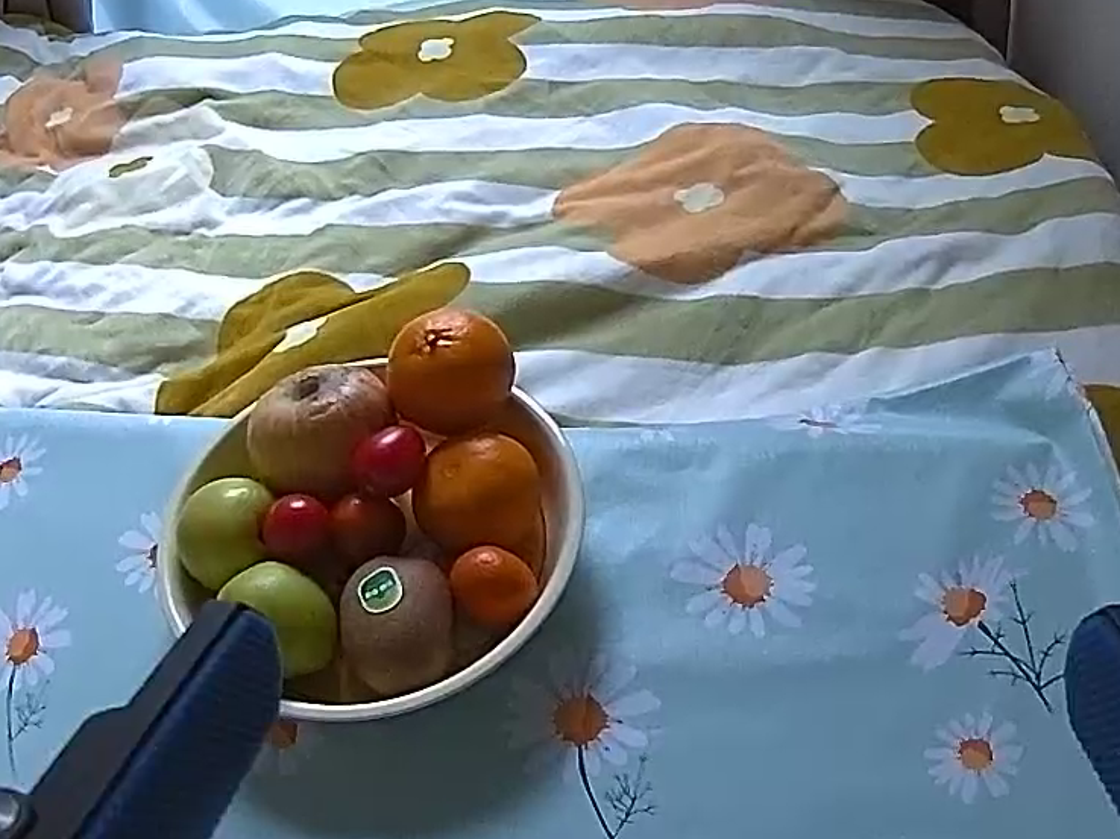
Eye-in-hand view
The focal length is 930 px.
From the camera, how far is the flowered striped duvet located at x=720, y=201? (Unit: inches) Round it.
Approx. 36 in
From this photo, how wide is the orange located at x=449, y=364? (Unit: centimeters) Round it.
Approx. 6 cm
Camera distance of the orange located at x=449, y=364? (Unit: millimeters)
Approx. 414 mm
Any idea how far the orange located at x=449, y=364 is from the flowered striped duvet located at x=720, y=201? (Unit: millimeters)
Approx. 550 mm
